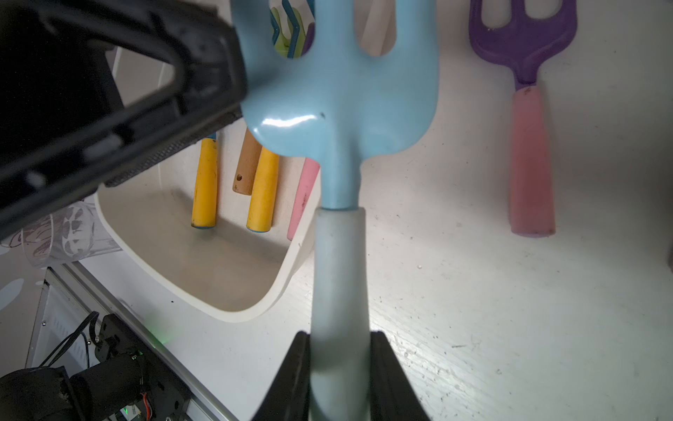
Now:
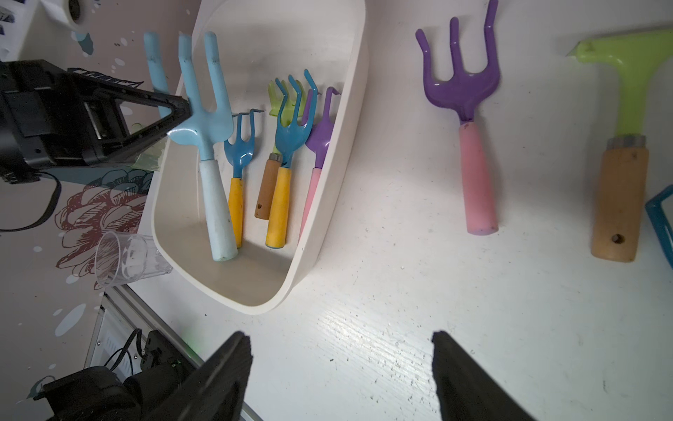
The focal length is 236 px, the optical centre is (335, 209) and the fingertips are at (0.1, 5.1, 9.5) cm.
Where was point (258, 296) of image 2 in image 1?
[237, 298]
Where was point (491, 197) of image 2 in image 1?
[549, 191]
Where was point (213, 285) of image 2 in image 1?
[179, 277]
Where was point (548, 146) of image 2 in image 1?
[630, 128]
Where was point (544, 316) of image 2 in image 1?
[594, 339]
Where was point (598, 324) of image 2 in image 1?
[662, 355]
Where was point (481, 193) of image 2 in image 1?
[539, 184]
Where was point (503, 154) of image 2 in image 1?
[566, 134]
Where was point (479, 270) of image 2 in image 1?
[518, 278]
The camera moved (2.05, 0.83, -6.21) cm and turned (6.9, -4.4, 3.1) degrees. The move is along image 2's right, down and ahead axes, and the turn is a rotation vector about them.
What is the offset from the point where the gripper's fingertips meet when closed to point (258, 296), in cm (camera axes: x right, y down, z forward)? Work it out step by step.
In image 1: (237, 298)
Lens distortion: small
Without the rotation = (237, 298) rotated by (-6.9, 4.4, -3.1) degrees = (259, 334)
Disparity in y = 334 - 296 = 38 px
Pixels from centre = 334 - 209 = 125 px
Depth = (focal length · move down - pixels from centre · move ahead) / disparity = (236 · 0.83 - 125 · (-6.21)) / 38 = (195.88 - (-776.25)) / 38 = 972.13 / 38 = 25.6 cm
Right of the camera ≈ -8.4 cm
Down from the camera ≈ 8.9 cm
Offset = (right, down, depth) - fingertips = (-8.4, 8.9, 25.6) - (0.1, 5.1, 9.5) = (-8.5, 3.8, 16.1) cm
Would the fingertips close on that exact spot? no
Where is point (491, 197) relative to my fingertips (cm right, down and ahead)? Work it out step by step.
In image 1: (549, 191)
Lens distortion: small
Without the rotation = (549, 191) rotated by (-6.9, 4.4, -3.1) degrees = (583, 206)
Disparity in x = 583 - 491 = 92 px
Pixels from centre = 583 - 335 = 248 px
Depth = (focal length · move right - pixels from centre · move ahead) / disparity = (236 · 2.05 - 248 · (-6.21)) / 92 = (483.8 - (-1540.08)) / 92 = 2023.88 / 92 = 22.0 cm
Right of the camera = (x - centre x) · depth / focal length = (491 - 335) · 22.0 / 236 = 14.5 cm
Down from the camera = (y - centre y) · depth / focal length = (197 - 209) · 22.0 / 236 = -1.1 cm
Offset = (right, down, depth) - fingertips = (14.5, -1.1, 22.0) - (0.1, 5.1, 9.5) = (14.4, -6.2, 12.5) cm
Would the fingertips close on that exact spot? no
